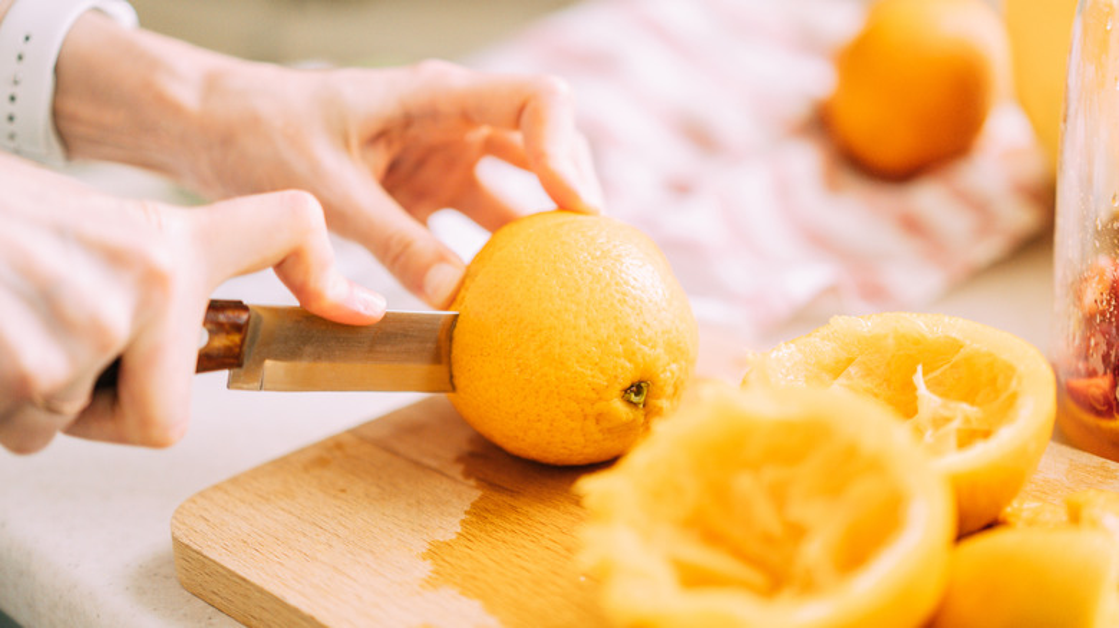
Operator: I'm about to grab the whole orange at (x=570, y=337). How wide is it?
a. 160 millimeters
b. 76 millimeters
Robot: b.
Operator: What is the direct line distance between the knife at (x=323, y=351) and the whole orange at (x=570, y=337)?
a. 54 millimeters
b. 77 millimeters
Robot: b.
